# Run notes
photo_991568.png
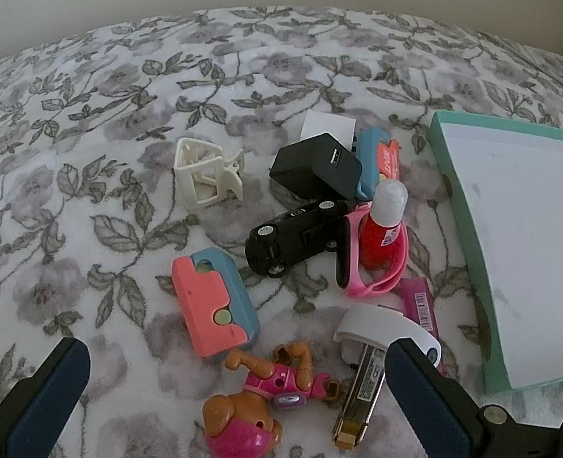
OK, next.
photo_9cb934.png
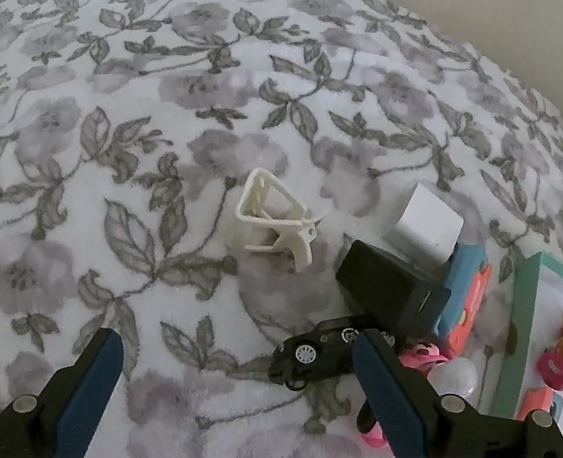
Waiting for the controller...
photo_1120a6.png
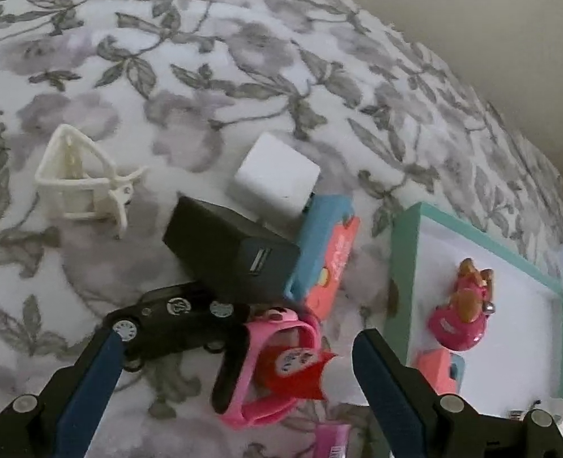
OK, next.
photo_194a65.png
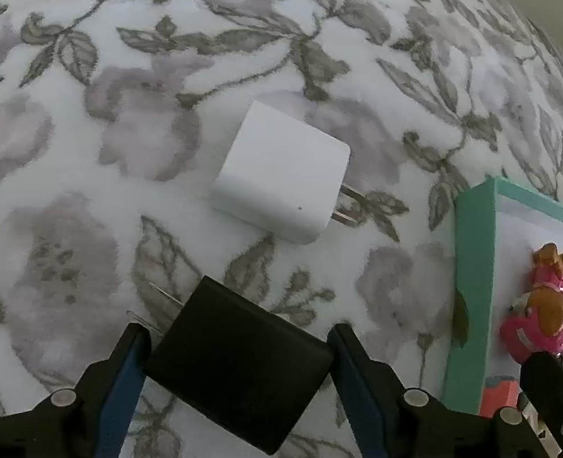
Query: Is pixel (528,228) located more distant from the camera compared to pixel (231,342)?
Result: Yes
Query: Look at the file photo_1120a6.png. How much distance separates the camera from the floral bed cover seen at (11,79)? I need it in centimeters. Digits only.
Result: 17.2
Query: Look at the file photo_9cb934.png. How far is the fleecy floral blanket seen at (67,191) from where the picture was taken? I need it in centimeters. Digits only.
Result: 21.0
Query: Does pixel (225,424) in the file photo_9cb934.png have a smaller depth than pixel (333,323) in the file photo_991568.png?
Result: Yes
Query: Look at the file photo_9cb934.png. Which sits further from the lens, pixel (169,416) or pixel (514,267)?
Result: pixel (514,267)
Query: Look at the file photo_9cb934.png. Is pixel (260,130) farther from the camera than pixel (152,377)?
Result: Yes
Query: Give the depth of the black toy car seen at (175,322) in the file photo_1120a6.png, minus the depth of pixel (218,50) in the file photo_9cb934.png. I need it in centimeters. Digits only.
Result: -14.5
